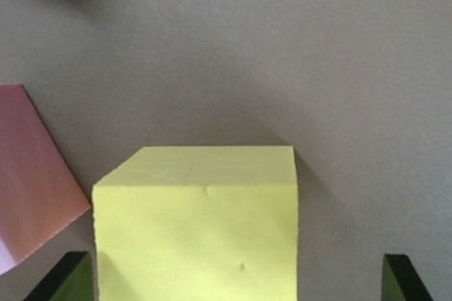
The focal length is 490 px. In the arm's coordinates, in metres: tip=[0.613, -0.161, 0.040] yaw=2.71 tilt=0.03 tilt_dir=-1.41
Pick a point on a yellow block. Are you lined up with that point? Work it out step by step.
Yellow block: pixel (197, 258)
Spot straight below the gripper: (237, 281)
Offset right in the image ≈ -0.011 m
Offset up in the image ≈ 0.014 m
Image right, in the arm's axes = (cos(yaw), sin(yaw)) = (cos(2.71), sin(2.71)) = (-0.908, 0.418)
Image up, in the arm's axes = (-sin(yaw), cos(yaw)) = (-0.418, -0.908)
Move = offset right × image right + offset up × image up = -0.011 × (-0.908, 0.418) + 0.014 × (-0.418, -0.908) = (0.004, -0.017) m
New position = tip + move = (0.613, -0.161) + (0.004, -0.017) = (0.617, -0.178) m
Distance to move = √(0.004² + (-0.017)²) = 0.017 m
Lined up (within 0.02 m)? 0.017 < 0.02, so yes
